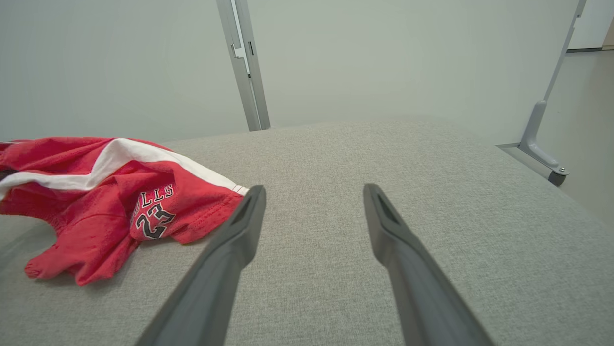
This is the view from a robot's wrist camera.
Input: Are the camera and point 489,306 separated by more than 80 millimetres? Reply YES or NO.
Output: YES
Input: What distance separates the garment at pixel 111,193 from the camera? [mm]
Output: 234 millimetres
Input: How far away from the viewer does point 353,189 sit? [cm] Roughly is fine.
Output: 30 centimetres
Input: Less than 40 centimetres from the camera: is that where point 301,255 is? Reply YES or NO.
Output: YES
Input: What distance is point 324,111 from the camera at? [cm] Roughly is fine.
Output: 82 centimetres
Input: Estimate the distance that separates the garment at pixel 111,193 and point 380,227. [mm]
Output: 265 millimetres
